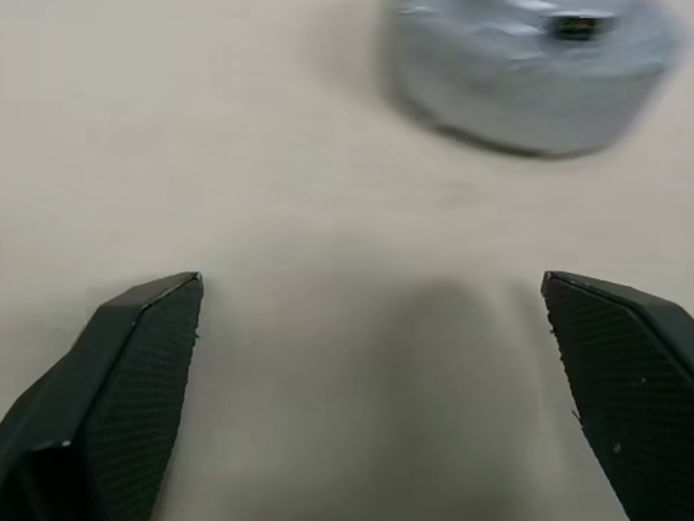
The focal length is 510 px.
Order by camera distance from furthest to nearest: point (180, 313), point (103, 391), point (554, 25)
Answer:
point (554, 25) > point (180, 313) > point (103, 391)

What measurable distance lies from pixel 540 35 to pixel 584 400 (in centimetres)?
8.0

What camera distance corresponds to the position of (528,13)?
114 millimetres

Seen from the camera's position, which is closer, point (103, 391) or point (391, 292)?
point (103, 391)

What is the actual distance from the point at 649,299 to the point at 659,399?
1.6cm

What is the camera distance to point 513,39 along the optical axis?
0.371 ft

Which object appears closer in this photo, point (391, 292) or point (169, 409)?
point (169, 409)

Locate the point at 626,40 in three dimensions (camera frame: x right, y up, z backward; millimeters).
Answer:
(65, 51, -117)

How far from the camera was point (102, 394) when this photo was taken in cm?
6.0

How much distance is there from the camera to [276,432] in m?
0.086

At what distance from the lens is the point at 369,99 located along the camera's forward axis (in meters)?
0.138

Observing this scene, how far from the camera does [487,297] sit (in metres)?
0.107

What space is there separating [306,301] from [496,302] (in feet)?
0.129

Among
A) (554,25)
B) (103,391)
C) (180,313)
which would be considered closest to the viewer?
(103,391)

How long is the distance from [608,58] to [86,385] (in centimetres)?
12.2

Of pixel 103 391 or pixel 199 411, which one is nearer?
pixel 103 391

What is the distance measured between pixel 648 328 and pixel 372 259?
0.054 metres

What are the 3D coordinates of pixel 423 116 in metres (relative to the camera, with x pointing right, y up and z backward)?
(0.021, 0.039, -0.136)

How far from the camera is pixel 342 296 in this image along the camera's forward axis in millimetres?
104

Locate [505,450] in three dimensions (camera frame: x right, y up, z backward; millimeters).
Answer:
(27, -32, -86)

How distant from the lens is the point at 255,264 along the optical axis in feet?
0.348

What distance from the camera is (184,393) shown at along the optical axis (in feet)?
0.266

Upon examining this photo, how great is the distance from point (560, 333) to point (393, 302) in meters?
0.032
